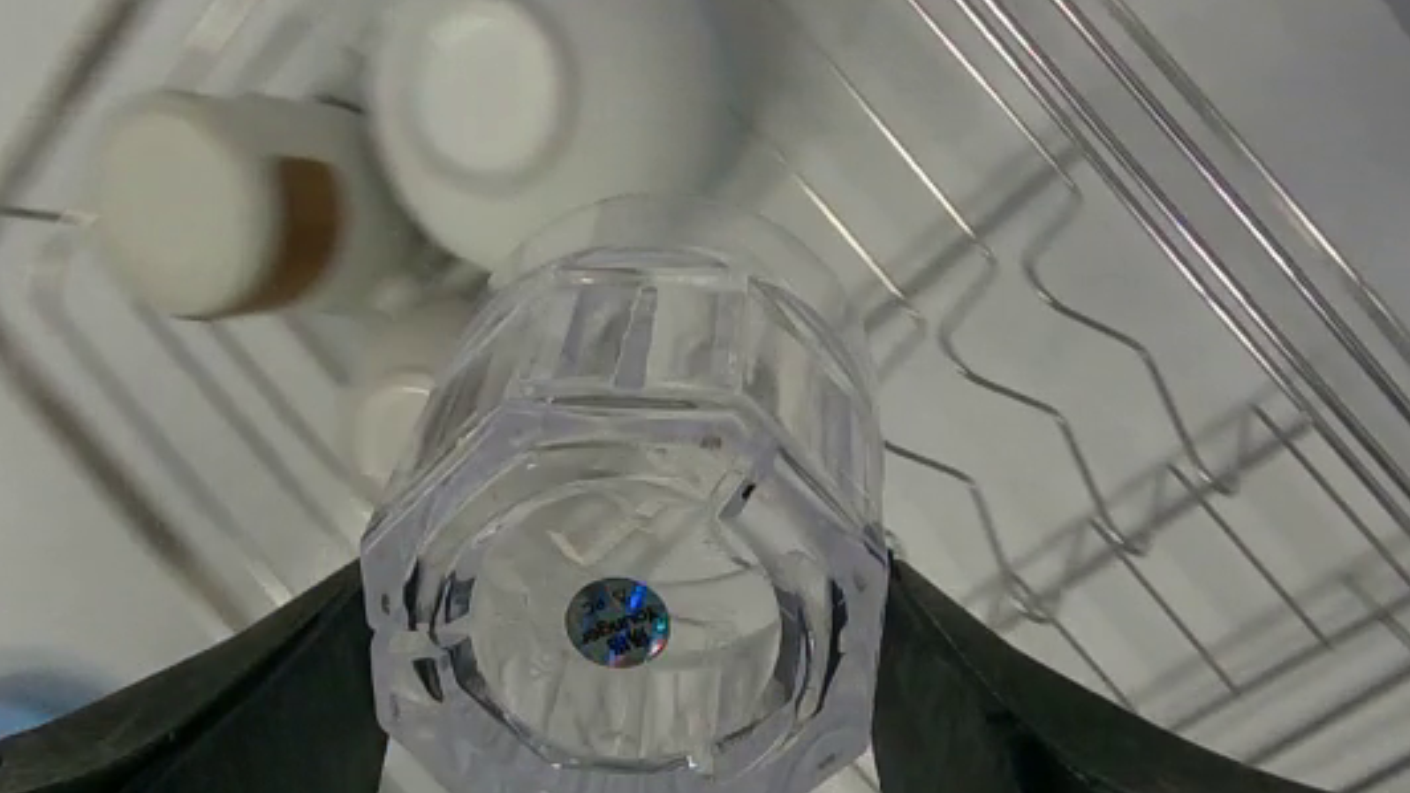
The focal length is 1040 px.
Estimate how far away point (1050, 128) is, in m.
0.335
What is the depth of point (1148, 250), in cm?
33.6
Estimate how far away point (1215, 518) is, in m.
0.350
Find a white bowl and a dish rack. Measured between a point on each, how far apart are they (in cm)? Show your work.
White bowl: pixel (549, 80), depth ≈ 29.5 cm
Dish rack: pixel (1186, 460), depth ≈ 34.8 cm
Difference across the image ≈ 23.4 cm
Depth difference = 34.8 − 29.5 = 5.3 cm
Total distance = √(difference across the image² + depth difference²) = √(23.4² + 5.3²) = 24.0 cm
